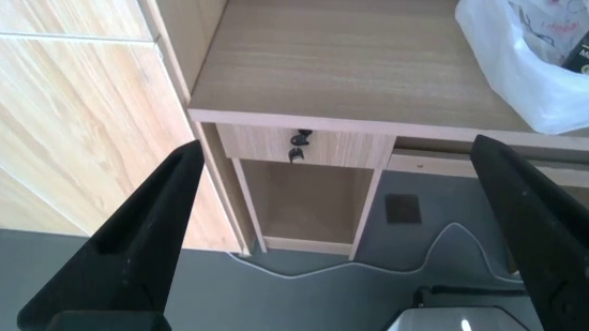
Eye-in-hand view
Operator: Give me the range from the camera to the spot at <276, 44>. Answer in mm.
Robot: Roughly 592 mm
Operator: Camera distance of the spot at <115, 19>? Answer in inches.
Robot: Roughly 16.1 in
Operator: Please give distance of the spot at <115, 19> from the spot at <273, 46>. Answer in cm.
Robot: Roughly 24.9 cm
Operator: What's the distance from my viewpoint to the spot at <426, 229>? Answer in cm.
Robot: Roughly 114.0 cm
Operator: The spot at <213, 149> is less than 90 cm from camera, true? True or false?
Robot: True
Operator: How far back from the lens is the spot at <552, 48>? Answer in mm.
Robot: Roughly 564 mm
